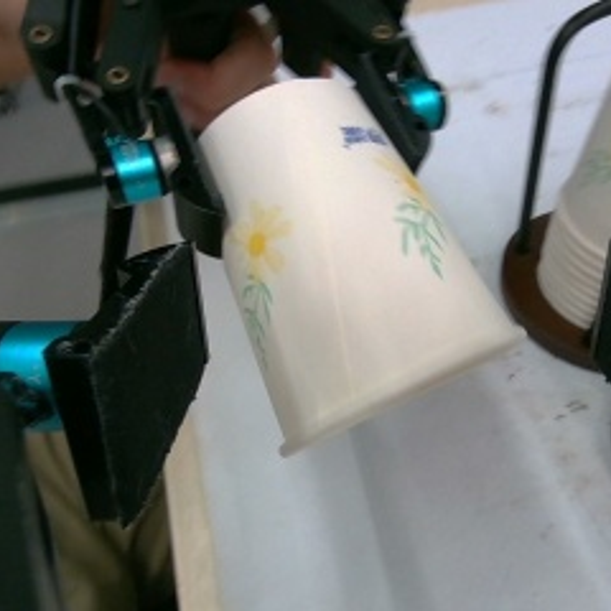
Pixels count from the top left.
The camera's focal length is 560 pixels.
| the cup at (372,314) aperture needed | 5.3 cm |
